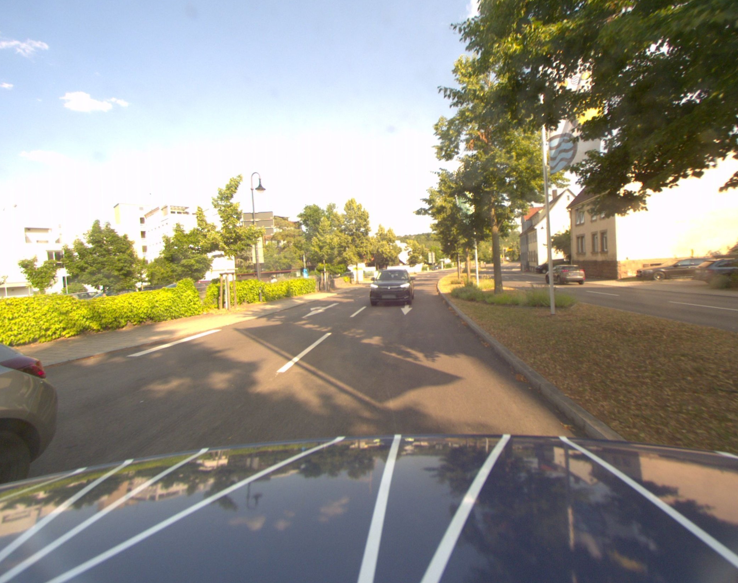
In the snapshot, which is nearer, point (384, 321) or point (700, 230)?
point (384, 321)

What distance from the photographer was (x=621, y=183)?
17.7 feet

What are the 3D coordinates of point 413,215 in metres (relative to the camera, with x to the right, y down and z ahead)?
(2.04, -3.43, 14.09)

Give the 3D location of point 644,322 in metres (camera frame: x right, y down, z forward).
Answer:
(6.88, 0.77, 7.42)

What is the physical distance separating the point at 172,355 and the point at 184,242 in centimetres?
1805

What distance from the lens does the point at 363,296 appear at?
20488mm

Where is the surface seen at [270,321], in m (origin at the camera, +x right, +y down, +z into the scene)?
(-3.49, 1.04, 12.17)

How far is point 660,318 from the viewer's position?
8.59 metres

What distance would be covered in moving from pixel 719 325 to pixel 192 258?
2815 centimetres

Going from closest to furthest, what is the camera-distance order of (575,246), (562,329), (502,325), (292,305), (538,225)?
(562,329)
(502,325)
(292,305)
(575,246)
(538,225)

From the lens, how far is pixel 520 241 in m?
62.9

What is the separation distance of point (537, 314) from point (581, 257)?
25874mm

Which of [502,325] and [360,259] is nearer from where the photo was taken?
[502,325]

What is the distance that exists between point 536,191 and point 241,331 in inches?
443

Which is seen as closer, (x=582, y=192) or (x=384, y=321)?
(x=582, y=192)

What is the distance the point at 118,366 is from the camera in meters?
6.86

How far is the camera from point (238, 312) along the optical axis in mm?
13990

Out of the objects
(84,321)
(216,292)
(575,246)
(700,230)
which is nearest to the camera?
(84,321)

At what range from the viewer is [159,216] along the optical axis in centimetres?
7623

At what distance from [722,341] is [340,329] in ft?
27.3

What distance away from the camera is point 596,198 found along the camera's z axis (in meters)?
5.53

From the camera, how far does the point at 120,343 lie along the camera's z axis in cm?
892

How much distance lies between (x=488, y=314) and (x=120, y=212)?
9567cm
